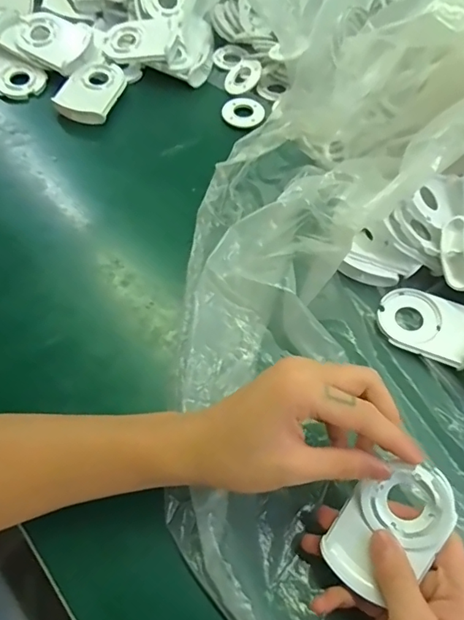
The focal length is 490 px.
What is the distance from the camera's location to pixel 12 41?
0.579 metres

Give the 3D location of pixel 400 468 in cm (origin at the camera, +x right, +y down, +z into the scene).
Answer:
(10.1, 9.5, 28.1)

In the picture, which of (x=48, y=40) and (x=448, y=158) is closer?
(x=448, y=158)

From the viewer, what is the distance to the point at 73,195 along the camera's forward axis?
19.14 inches

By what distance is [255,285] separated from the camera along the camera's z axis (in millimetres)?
381

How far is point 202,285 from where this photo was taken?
0.374 m

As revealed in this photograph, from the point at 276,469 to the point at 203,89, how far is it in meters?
0.458

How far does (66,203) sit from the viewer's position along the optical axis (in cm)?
47.7

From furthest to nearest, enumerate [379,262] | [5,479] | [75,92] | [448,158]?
1. [75,92]
2. [379,262]
3. [448,158]
4. [5,479]

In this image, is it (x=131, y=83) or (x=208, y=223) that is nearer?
(x=208, y=223)

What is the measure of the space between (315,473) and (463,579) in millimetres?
94

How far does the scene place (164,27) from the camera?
22.16 inches

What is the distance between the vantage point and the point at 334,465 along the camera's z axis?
10.52 inches

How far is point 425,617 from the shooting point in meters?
0.231

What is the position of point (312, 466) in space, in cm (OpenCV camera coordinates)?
(4.6, 8.9, 26.7)

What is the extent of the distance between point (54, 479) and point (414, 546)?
0.214m

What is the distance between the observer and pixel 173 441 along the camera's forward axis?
280 millimetres

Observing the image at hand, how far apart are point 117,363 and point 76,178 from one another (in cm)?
21.5

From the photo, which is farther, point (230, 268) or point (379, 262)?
point (379, 262)

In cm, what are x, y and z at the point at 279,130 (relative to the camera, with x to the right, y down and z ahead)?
(4.5, -16.4, 46.1)

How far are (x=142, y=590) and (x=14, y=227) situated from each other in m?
0.329

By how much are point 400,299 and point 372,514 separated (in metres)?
0.193

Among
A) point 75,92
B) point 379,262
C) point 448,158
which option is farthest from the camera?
point 75,92
